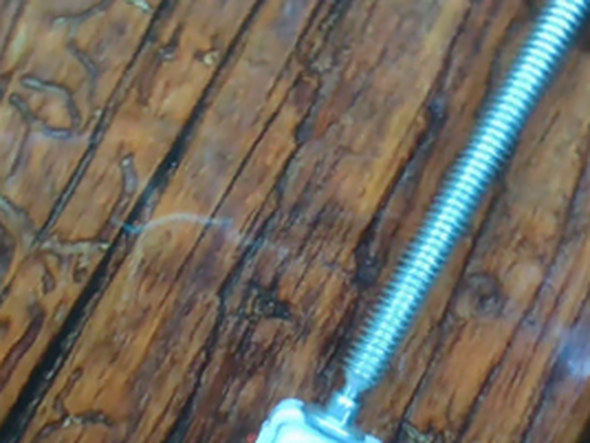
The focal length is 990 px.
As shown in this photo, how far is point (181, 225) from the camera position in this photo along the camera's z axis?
35.3 centimetres

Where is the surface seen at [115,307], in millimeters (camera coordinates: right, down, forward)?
(-64, 30, 353)

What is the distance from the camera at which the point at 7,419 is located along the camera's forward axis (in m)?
0.35

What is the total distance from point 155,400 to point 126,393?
0.41 inches

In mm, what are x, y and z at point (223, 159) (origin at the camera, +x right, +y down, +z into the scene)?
(-25, -22, 353)

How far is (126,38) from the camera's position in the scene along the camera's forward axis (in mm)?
353

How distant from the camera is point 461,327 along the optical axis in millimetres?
353

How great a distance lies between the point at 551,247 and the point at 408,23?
0.09m

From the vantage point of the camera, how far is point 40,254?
0.35m

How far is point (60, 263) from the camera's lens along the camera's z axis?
35.3 cm

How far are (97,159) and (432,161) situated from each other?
118 millimetres

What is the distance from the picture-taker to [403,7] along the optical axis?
353 millimetres

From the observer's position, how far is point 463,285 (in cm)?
35.3

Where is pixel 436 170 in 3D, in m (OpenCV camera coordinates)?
(0.051, -0.018, 0.353)

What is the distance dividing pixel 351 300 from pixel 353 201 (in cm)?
3.5

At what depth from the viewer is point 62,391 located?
0.35 metres

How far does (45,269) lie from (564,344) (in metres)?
0.19

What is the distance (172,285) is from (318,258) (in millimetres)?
52
